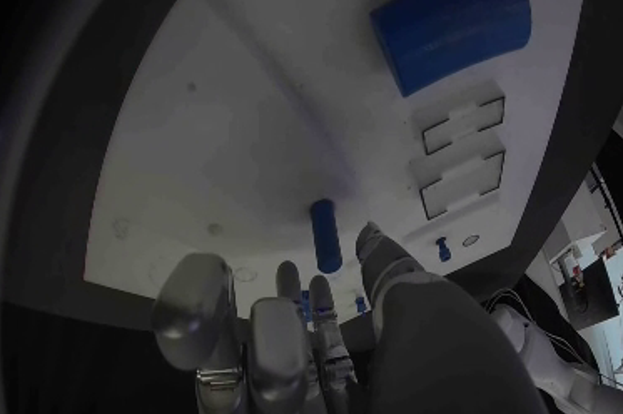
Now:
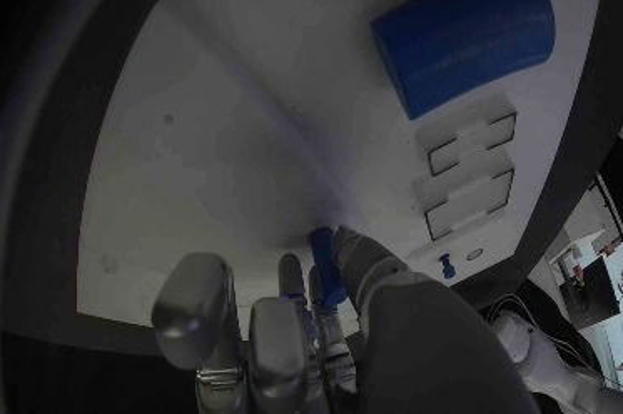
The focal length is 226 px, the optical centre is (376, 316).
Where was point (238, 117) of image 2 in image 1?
[252, 91]
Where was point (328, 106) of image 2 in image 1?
[331, 86]
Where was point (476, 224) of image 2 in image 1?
[471, 208]
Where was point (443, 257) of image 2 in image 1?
[439, 241]
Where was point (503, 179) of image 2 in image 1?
[494, 160]
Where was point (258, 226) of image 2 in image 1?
[264, 194]
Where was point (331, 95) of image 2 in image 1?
[335, 77]
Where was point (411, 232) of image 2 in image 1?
[409, 215]
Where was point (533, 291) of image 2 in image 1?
[532, 288]
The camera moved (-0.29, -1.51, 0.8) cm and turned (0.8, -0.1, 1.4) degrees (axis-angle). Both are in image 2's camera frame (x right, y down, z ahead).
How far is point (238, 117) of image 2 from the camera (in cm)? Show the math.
Match in image 1: (252, 91)
Lens distortion: too large to triangulate
Estimated depth ≈ 6.2 cm
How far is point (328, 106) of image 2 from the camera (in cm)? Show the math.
Match in image 1: (331, 86)
Lens distortion: too large to triangulate
Estimated depth ≈ 8.2 cm
